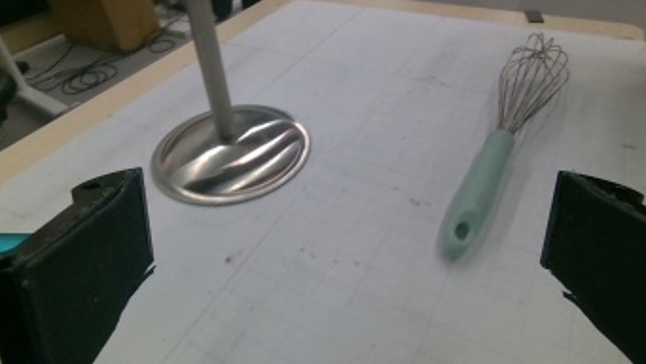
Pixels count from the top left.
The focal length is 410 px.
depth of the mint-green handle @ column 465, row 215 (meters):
0.276
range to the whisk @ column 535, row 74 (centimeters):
45.3
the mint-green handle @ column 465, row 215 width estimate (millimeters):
24
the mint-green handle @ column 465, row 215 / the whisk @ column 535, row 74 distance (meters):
0.266
